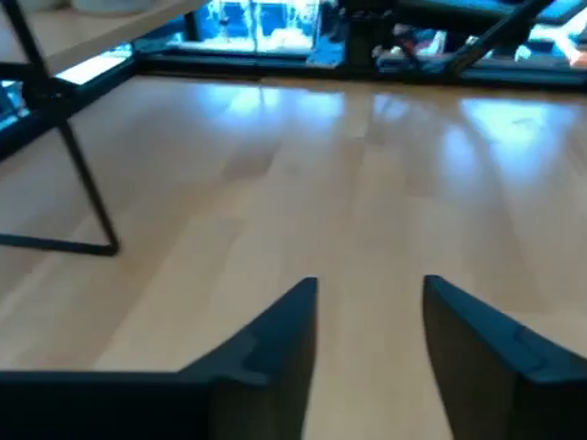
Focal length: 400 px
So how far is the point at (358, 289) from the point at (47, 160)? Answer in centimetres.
36.7cm
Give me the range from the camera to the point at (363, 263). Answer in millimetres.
299mm
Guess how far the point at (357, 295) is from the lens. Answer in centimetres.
27.5cm
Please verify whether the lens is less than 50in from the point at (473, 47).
Yes
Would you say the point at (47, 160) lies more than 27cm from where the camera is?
Yes
